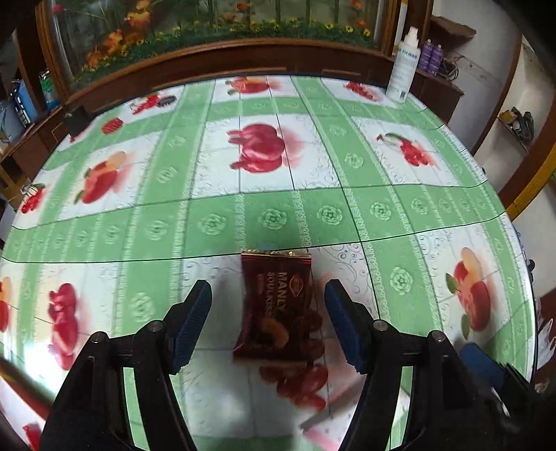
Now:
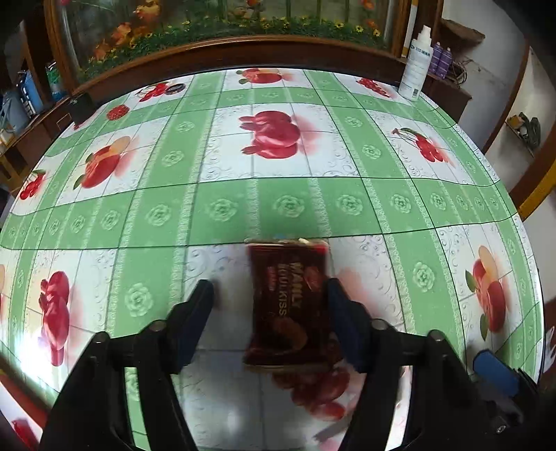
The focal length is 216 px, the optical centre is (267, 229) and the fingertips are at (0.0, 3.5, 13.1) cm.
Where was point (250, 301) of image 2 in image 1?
[240, 305]
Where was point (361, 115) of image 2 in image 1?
[345, 123]
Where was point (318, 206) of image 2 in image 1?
[299, 218]
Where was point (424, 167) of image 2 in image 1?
[406, 172]
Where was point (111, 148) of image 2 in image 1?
[108, 163]
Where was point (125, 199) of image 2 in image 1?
[124, 215]
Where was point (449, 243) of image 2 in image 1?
[429, 247]
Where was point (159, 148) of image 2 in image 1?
[154, 164]
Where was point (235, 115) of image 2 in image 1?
[223, 129]
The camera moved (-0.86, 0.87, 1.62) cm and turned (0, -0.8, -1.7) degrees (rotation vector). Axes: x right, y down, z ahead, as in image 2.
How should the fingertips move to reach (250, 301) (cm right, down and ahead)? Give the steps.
Same point in image 1: (240, 305)
Lens distortion: too large to triangulate
Depth ≈ 11.8 cm
Right of the camera ≈ -1.0 cm
Down from the camera ≈ 4.1 cm
From the fingertips = (right, down, depth) − fingertips = (-1.0, 4.1, 11.8) − (0.0, 3.5, 13.1) = (-1.0, 0.6, -1.3) cm
Between the fingers? yes
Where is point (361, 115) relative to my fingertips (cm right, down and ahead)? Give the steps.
Same point in image 1: (345, 123)
Lens distortion: too large to triangulate
Depth ≈ 22.9 cm
Right of the camera ≈ 12.0 cm
Down from the camera ≈ -14.7 cm
From the fingertips = (right, down, depth) − fingertips = (12.0, -14.7, 22.9) − (0.0, 3.5, 13.1) = (12.0, -18.2, 9.8) cm
Between the fingers? no
